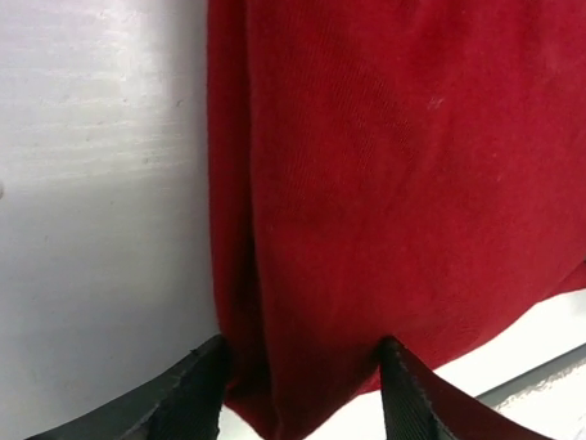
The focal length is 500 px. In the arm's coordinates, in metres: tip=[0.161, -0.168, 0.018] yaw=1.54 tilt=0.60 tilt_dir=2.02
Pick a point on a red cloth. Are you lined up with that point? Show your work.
Red cloth: at (432, 139)
Spot straight below the gripper: (296, 368)
Offset right in the picture ≈ 0.035 m
Offset up in the picture ≈ 0.065 m
Picture right, in the arm's axes = (cos(yaw), sin(yaw)) = (cos(1.54), sin(1.54)) = (0.031, 1.000)
Picture up, in the arm's axes = (-sin(yaw), cos(yaw)) = (-1.000, 0.031)
Move = offset right × picture right + offset up × picture up = 0.035 × (0.031, 1.000) + 0.065 × (-1.000, 0.031) = (-0.064, 0.037) m
New position = tip + move = (0.161, -0.168) + (-0.064, 0.037) = (0.097, -0.131) m
Distance to move = √((-0.064)² + 0.037²) = 0.074 m
Lined up (within 0.02 m)? 0.074 ≥ 0.02, so no
